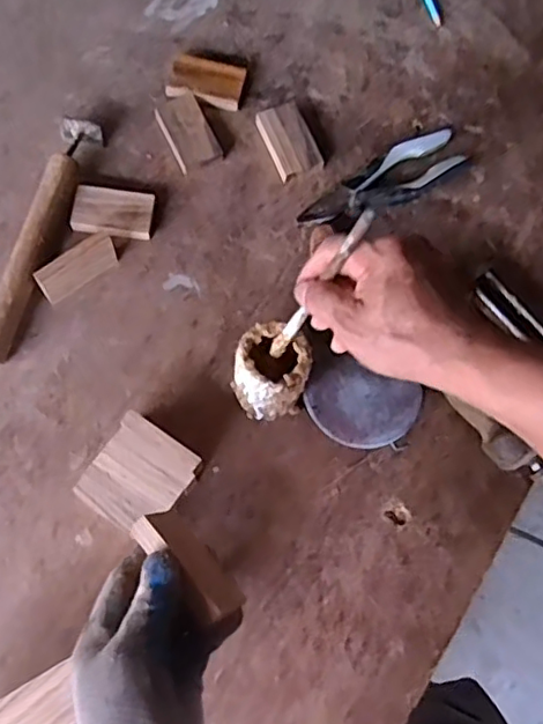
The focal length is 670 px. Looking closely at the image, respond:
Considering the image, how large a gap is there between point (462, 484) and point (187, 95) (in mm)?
499

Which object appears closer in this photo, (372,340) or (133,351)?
(372,340)

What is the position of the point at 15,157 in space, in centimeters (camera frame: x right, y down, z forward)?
(-27.4, -21.7, 72.7)

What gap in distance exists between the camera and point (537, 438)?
1.335 feet

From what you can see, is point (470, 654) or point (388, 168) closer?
point (388, 168)

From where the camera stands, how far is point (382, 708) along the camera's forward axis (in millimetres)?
577

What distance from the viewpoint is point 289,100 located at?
785mm

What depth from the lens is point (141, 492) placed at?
1.910 ft

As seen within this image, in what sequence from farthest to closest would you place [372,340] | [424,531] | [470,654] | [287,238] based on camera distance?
1. [470,654]
2. [287,238]
3. [424,531]
4. [372,340]

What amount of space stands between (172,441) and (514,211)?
0.448 meters

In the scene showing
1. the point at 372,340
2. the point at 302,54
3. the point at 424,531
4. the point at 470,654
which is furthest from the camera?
the point at 470,654

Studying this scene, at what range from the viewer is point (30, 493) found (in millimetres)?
615

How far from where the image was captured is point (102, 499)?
579 millimetres

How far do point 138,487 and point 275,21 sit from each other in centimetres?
55.8

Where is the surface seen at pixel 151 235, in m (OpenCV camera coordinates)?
(-0.124, -0.129, 0.703)

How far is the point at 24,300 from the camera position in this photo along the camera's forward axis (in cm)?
65.2

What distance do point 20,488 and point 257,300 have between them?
29.9 cm

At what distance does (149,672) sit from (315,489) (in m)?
0.302

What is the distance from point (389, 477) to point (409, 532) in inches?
2.17

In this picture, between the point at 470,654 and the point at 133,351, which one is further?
the point at 470,654

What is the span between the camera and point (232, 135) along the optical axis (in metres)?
0.756

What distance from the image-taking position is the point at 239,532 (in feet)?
2.034

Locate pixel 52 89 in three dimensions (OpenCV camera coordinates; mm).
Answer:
(-241, -296, 754)
